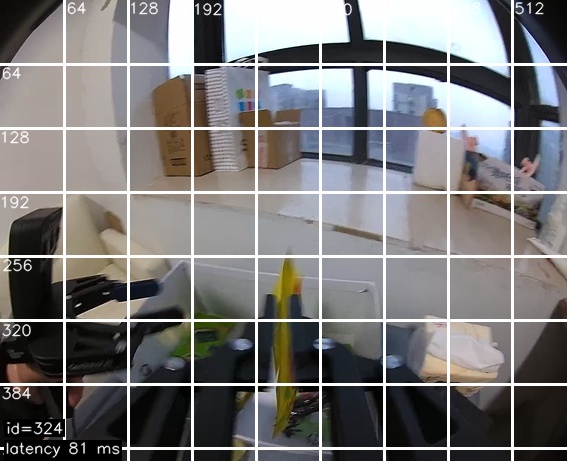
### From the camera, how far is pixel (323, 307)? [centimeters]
29.3 centimeters.

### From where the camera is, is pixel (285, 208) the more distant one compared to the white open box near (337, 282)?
Yes.

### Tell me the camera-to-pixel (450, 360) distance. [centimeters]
16.7 centimeters.

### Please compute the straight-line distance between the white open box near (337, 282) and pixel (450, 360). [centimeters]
18.2 centimeters.

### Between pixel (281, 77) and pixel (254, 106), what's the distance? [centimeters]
21.6 centimeters.

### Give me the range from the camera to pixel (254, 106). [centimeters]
71.6 centimeters.

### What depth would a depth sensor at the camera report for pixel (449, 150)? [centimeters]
44.5 centimeters.

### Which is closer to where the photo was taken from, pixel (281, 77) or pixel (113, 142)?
Pixel (113, 142).

